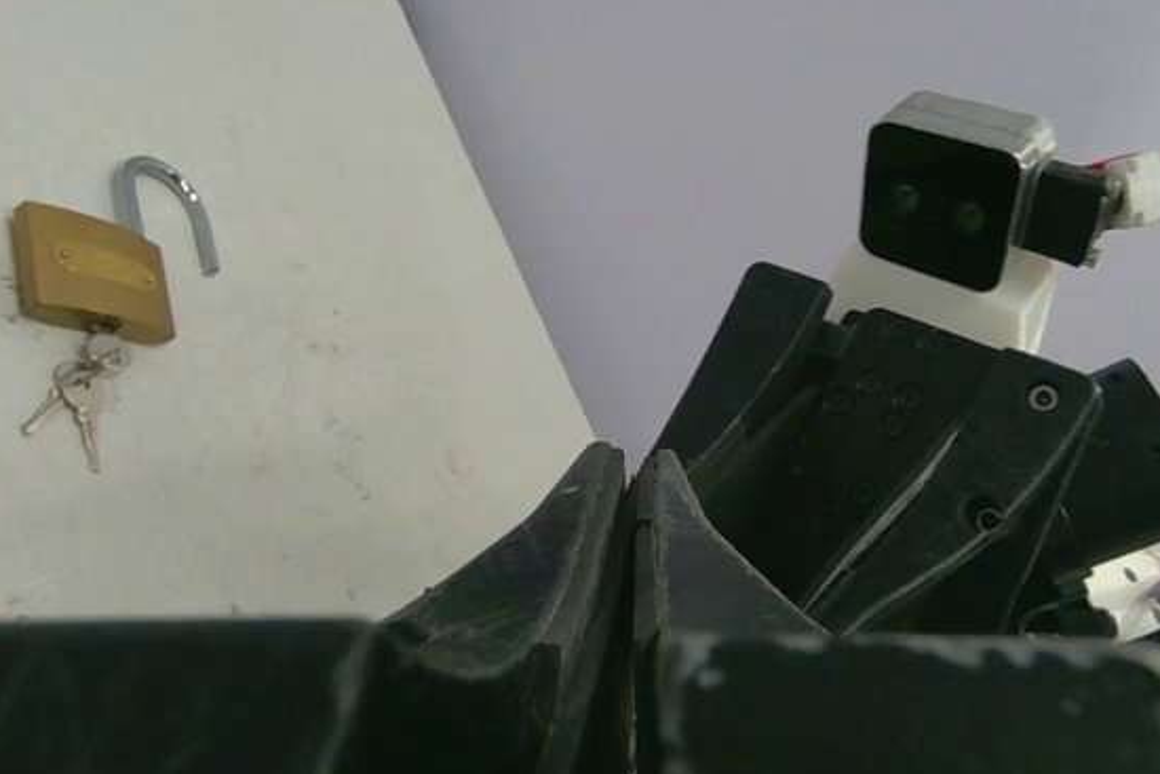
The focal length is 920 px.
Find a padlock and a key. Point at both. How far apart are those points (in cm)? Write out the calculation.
Padlock: pixel (89, 264), depth: about 39.1 cm
Key: pixel (83, 395), depth: about 37.8 cm
Offset in the image plane: about 5.6 cm
Depth offset = 39.1 - 37.8 = 1.3 cm
Straight-line distance = sqrt(offset in the image plane^2 + depth offset^2) = sqrt(5.6^2 + 1.3^2) = 5.7 cm
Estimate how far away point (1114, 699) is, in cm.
3.2
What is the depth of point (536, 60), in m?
0.926
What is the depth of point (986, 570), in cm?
19.9
